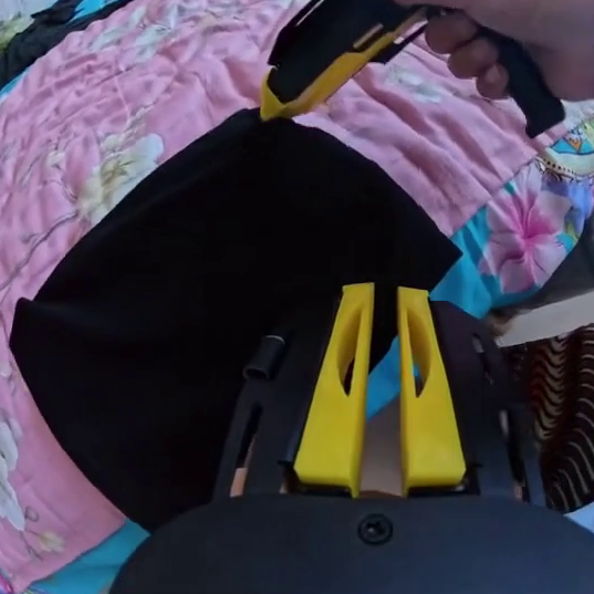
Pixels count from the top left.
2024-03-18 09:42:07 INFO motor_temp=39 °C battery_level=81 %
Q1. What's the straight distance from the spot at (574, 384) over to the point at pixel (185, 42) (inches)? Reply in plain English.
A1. From the spot at (574, 384) to the point at pixel (185, 42) it is 24.8 in.

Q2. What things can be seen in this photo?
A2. Black cloth, floral fabric, two grippers, a hand

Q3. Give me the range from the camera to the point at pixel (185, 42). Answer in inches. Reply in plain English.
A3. The camera sees the point at pixel (185, 42) at a depth of 13.4 in.

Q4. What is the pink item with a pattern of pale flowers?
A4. It is a piece of floral fabric spread out under other things.

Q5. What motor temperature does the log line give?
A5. The log line gives a motor temperature of 39 °C.

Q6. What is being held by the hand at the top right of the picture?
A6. It is a black and yellow hand-held gripper.

